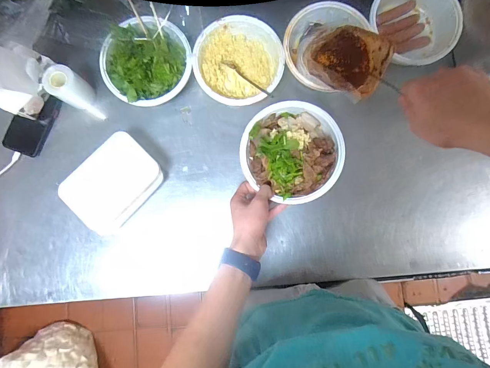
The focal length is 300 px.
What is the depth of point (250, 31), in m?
0.568
